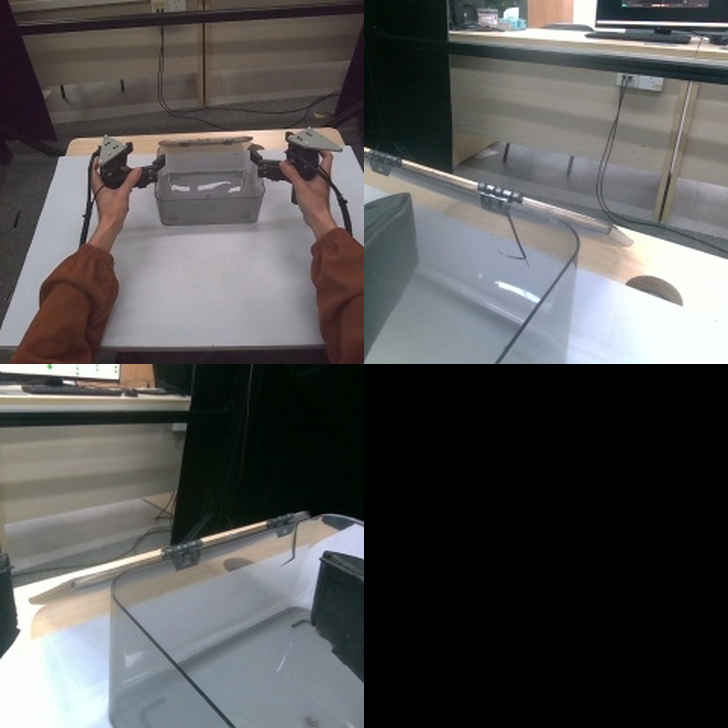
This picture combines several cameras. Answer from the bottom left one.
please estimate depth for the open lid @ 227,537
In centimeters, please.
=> ~23.4 centimeters
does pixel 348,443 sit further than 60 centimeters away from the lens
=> yes
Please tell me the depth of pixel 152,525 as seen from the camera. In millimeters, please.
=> ~2040 millimeters
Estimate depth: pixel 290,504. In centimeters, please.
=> ~144.9 centimeters
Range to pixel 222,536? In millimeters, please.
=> ~230 millimeters
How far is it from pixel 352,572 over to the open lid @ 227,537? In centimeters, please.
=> ~14.6 centimeters
